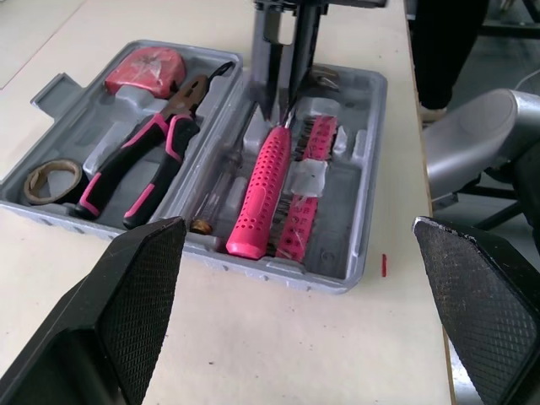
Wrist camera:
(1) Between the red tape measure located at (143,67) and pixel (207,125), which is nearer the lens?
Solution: pixel (207,125)
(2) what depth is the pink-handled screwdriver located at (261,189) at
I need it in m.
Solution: 0.218
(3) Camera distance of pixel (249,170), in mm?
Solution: 246
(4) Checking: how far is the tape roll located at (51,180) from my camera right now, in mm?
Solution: 243
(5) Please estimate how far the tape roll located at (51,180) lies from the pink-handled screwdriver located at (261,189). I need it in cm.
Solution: 15.8
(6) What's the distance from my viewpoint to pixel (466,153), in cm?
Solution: 38.4
